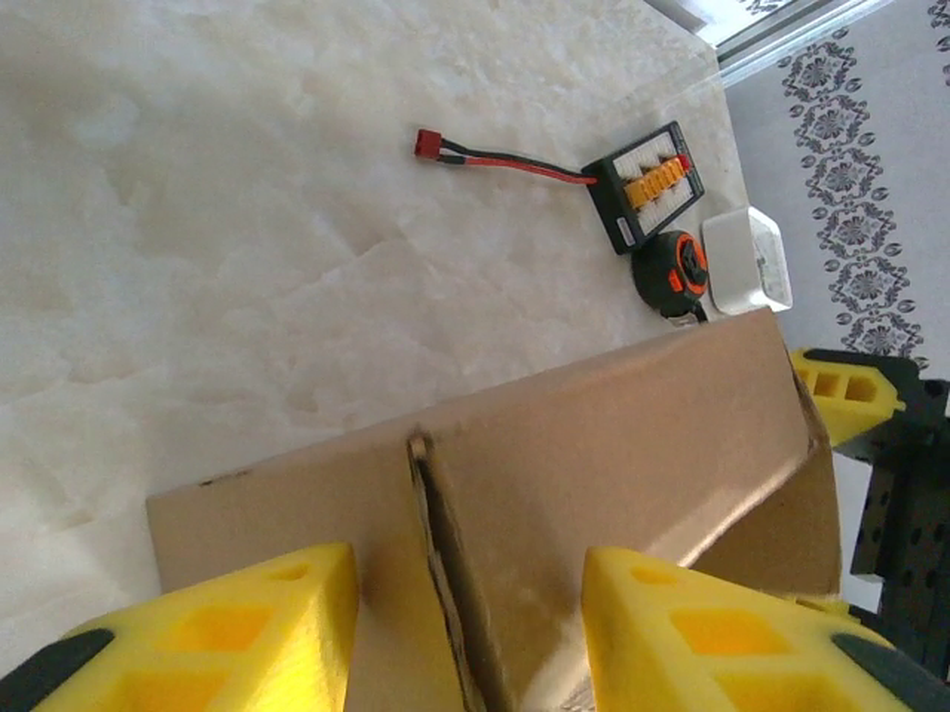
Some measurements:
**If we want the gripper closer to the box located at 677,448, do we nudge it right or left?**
right

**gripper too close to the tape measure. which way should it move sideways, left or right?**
left

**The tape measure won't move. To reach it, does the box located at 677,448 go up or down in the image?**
up

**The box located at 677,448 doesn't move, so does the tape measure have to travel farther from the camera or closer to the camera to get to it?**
closer

